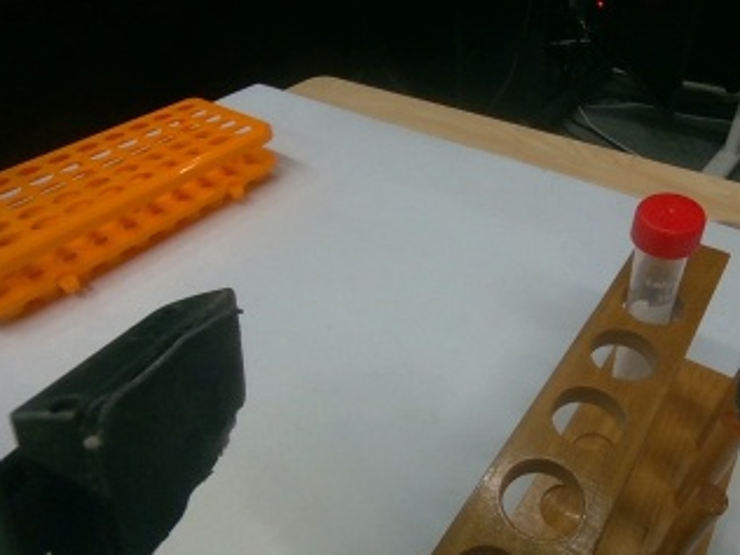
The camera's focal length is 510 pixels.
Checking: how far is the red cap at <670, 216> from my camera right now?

About 0.157 metres

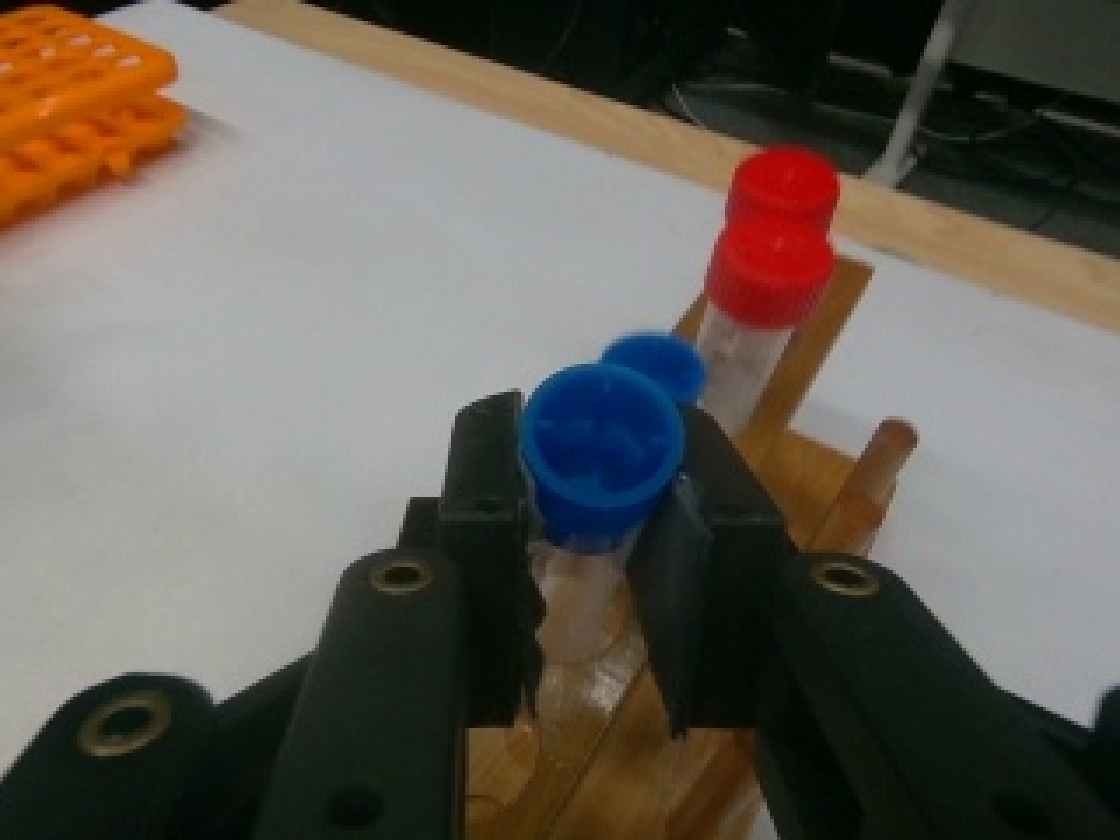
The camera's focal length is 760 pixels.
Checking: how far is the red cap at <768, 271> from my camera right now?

About 0.129 metres

